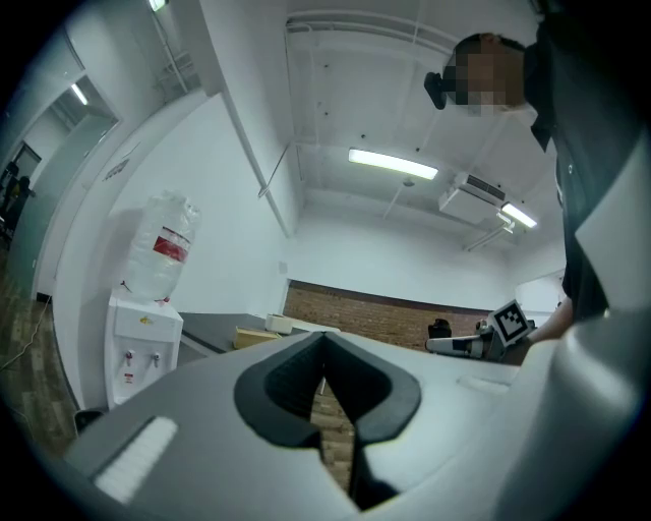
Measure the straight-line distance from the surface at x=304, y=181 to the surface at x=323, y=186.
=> 36.9 cm
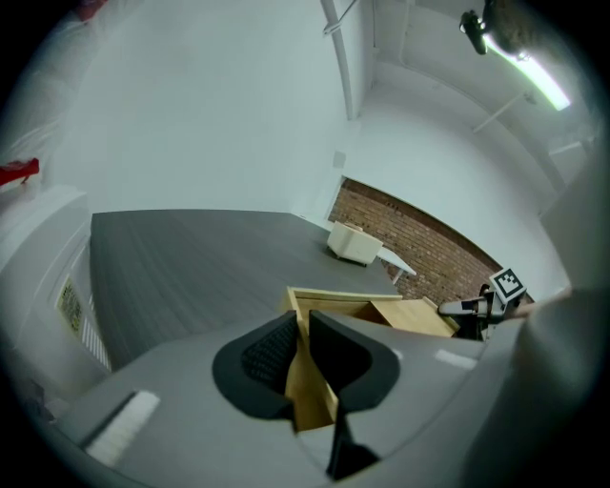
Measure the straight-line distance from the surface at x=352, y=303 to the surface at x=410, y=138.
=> 227.8 cm
